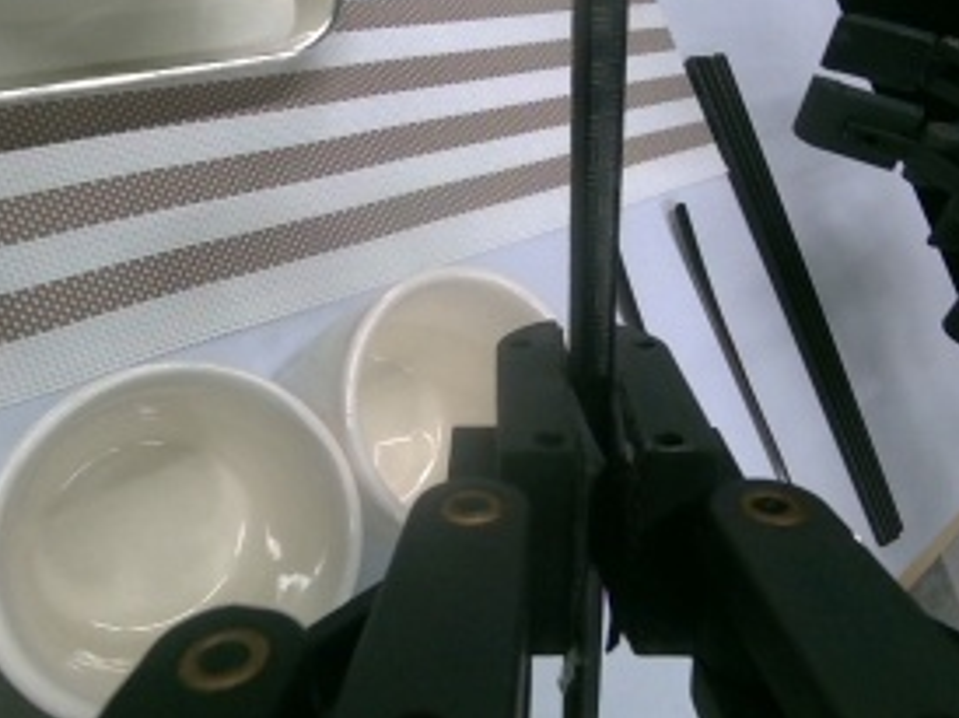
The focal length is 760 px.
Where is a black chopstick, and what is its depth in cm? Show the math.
Pixel: (708, 68)
Opposite edges: (703, 56), (893, 538)
Apparent span = √((893 − 703)² + (538 − 56)²) = 518 px
True span ≈ 23.8 cm
Depth = focal length × true span / apparent span = 760 × 23.8 / 518 = 34.9 cm
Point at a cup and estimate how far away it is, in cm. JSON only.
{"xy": [173, 509], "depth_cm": 18.5}
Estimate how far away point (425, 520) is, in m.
0.070
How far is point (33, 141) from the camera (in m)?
0.190
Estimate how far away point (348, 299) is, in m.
0.229
